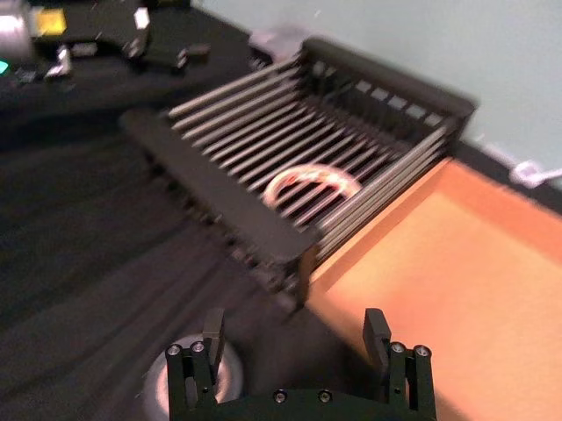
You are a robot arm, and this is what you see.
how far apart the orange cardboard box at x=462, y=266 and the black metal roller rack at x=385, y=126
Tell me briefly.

Around 17.9 centimetres, point to point.

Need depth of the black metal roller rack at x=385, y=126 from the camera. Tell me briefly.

Around 39.8 centimetres.

